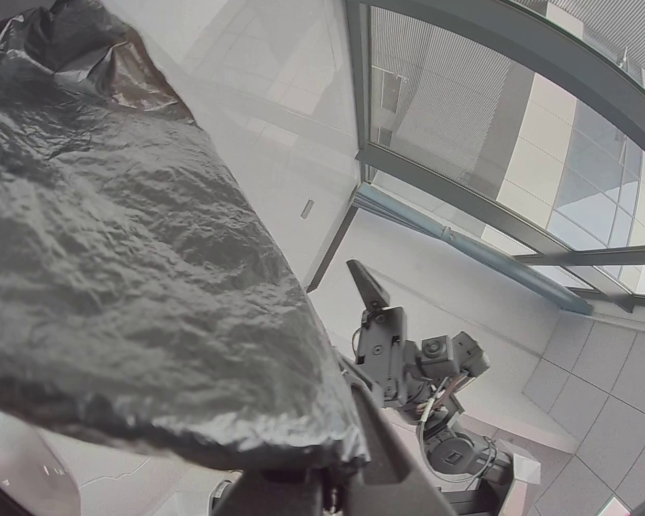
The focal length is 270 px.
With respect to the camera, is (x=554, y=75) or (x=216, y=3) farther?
(x=554, y=75)

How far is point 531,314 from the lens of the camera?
2.58 metres

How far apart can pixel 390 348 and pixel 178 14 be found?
0.57 meters

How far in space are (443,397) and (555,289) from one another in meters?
3.06

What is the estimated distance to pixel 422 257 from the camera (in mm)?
2832

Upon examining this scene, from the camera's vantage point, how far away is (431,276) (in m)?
2.80

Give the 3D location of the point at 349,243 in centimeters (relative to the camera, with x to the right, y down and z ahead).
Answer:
(29.8, -15.6, 297.0)

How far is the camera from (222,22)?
39.2 centimetres

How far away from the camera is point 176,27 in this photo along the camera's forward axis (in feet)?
1.06

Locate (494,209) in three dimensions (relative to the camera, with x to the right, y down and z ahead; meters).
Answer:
(1.303, -0.355, 1.829)

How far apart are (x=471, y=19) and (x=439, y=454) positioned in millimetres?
920

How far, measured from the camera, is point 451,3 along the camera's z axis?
50.1 centimetres

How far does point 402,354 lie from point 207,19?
23.60 inches

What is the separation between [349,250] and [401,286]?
2.220 ft

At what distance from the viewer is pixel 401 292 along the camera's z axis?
9.359 ft

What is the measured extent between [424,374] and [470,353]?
0.07 meters

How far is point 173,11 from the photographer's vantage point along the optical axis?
299 millimetres

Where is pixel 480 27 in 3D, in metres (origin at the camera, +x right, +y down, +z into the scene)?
(0.416, -0.597, 0.502)

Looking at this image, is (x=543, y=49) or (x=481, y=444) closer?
(x=481, y=444)

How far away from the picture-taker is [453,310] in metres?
2.74
